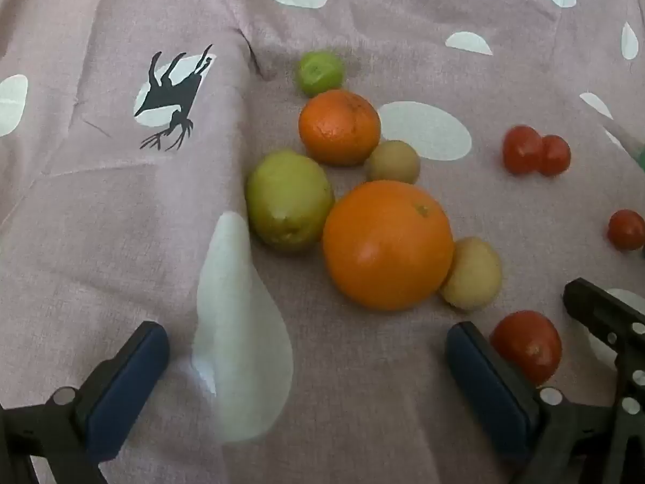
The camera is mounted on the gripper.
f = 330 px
For the green pear-like fruit versus the mauve dotted cloth, closer to the camera is the green pear-like fruit.
The red tomato located at (527, 344) lies at a distance from the mauve dotted cloth located at (92, 203) of about 20 cm.
The big orange has a width of 4 cm.
